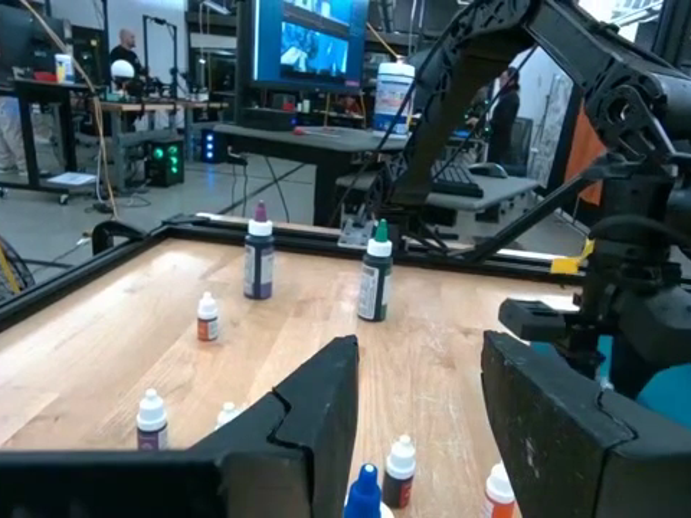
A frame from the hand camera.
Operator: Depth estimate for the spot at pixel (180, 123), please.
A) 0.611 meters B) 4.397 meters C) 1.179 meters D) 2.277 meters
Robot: B) 4.397 meters
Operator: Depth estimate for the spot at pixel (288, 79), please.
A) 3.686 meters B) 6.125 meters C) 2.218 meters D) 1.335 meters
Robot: D) 1.335 meters
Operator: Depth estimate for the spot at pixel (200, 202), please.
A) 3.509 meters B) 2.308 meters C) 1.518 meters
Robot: A) 3.509 meters
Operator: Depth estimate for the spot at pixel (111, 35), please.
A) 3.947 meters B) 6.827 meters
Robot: A) 3.947 meters
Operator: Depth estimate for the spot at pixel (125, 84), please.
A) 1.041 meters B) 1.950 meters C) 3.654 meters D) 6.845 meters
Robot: C) 3.654 meters
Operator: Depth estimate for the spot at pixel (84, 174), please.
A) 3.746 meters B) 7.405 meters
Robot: A) 3.746 meters
